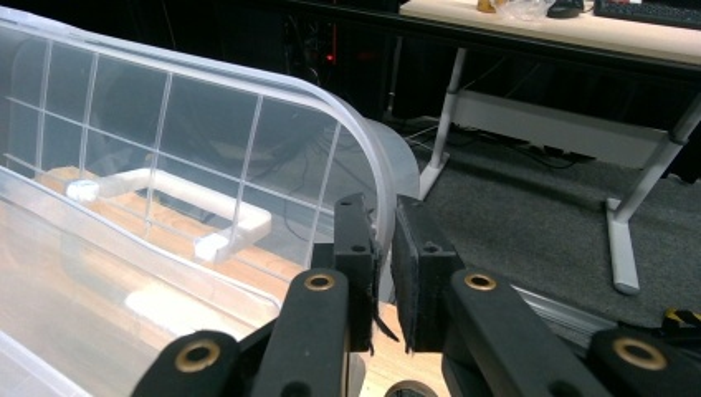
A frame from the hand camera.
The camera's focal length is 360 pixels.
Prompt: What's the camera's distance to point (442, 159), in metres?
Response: Relative to the camera, point (442, 159) sits at a depth of 1.616 metres.

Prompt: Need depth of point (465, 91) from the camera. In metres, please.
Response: Looking through the camera, point (465, 91) is about 1.378 metres away.

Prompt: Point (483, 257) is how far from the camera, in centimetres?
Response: Point (483, 257) has a depth from the camera of 125.0 centimetres.

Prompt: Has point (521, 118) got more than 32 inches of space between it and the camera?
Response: Yep

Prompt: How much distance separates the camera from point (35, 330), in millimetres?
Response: From the lens, point (35, 330) is about 219 millimetres away.

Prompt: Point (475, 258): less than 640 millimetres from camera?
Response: Nope

